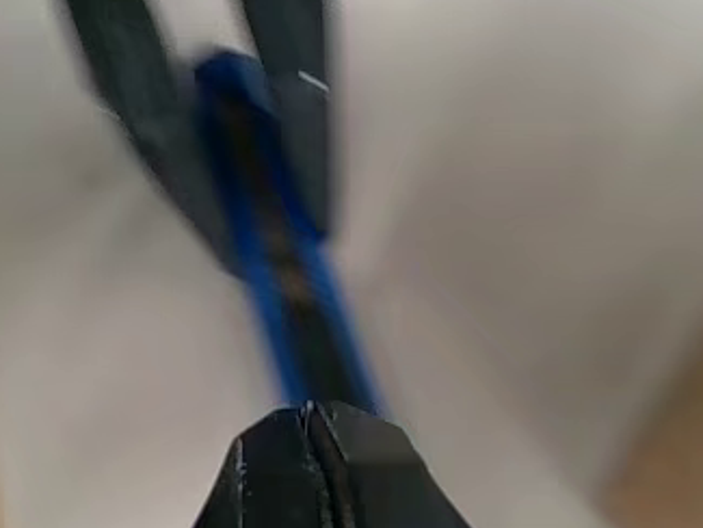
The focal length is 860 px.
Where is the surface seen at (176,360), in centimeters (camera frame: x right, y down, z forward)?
(-2.9, 1.6, 14.1)

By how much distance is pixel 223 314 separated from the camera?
0.146 meters

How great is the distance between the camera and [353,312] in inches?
5.73

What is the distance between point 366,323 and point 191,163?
3.9 cm

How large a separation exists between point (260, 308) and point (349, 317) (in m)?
0.015

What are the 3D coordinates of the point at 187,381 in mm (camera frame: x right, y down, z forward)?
(-27, 19, 139)

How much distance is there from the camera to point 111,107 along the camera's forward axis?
13.8cm

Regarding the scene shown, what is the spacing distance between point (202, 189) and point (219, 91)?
2.6 cm

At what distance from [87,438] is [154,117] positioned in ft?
0.173

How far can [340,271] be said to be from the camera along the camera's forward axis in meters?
0.150

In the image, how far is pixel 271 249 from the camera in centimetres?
15.0

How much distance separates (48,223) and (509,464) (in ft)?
0.308

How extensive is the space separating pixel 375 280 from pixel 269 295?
19 mm

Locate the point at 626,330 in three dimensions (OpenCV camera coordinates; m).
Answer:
(0.043, 0.011, 0.139)

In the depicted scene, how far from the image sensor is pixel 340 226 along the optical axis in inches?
6.13

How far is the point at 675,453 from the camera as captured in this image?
109 mm

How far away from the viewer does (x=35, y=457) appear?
0.432 ft

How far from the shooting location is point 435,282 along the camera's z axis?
14.8 centimetres

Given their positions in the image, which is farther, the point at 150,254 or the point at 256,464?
the point at 150,254
